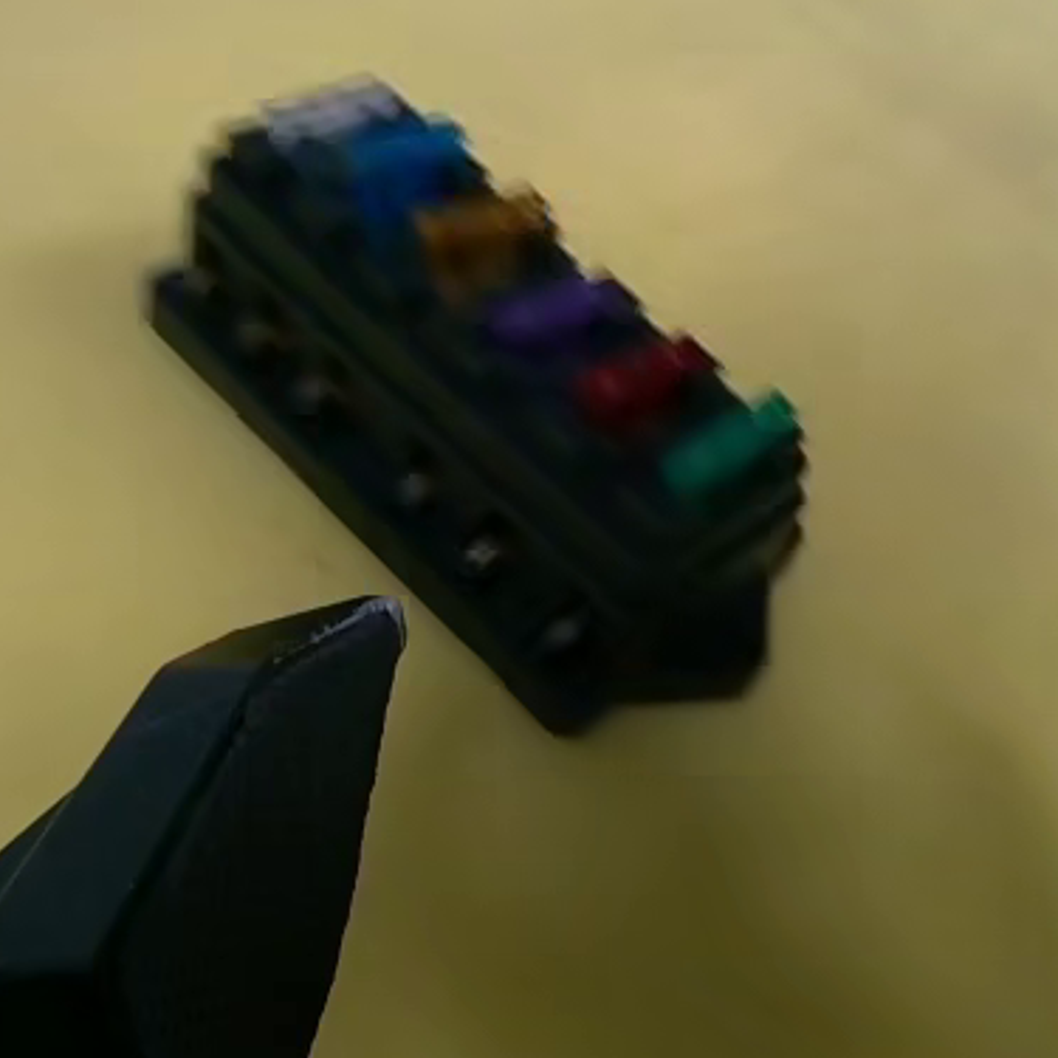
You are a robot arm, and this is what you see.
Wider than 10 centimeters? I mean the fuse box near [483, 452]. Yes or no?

No.

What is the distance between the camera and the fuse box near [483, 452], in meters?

0.153 meters.

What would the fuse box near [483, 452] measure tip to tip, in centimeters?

11.2 centimeters.

